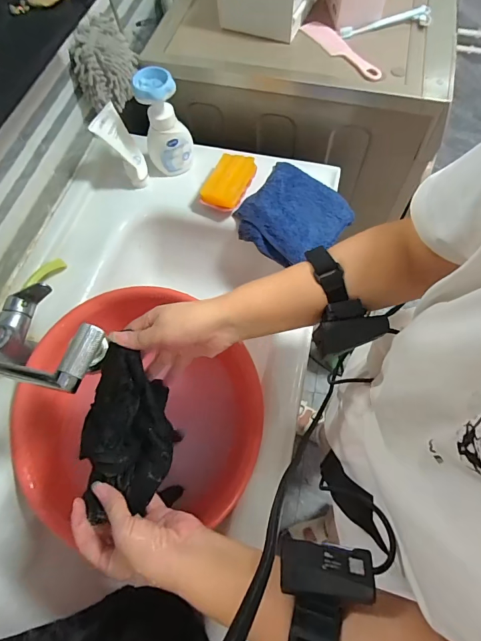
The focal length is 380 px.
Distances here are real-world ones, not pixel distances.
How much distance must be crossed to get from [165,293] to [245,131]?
473 millimetres

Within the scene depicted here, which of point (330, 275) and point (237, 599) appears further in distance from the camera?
point (330, 275)

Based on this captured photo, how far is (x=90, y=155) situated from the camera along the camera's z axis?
726 millimetres

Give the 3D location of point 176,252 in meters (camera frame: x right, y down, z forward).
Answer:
(-0.132, -0.147, 0.785)

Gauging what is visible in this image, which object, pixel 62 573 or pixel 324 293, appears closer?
pixel 324 293

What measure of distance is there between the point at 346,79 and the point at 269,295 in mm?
549

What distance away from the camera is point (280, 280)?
38.2 cm

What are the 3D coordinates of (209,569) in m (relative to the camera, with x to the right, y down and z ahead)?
(-0.025, 0.207, 0.336)

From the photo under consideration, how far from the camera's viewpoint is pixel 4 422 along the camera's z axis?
0.59 metres

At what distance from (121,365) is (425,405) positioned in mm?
295

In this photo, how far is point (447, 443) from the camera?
0.925 ft

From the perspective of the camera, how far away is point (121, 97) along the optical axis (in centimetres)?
70.9

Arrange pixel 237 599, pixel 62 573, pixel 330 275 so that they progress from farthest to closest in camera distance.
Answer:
pixel 62 573 > pixel 330 275 > pixel 237 599

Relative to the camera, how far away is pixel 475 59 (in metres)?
1.71

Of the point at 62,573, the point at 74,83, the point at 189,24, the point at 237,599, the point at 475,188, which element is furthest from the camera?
the point at 189,24

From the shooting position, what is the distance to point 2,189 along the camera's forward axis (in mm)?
581

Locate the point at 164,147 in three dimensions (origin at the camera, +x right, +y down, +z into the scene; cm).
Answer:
(-14.0, -32.6, 68.5)

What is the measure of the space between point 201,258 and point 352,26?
0.56 m

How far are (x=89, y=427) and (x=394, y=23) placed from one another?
0.92m

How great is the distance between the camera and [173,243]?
77.0 cm

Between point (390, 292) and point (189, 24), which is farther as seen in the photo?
point (189, 24)

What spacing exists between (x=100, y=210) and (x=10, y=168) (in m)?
0.18

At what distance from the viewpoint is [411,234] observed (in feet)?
1.17
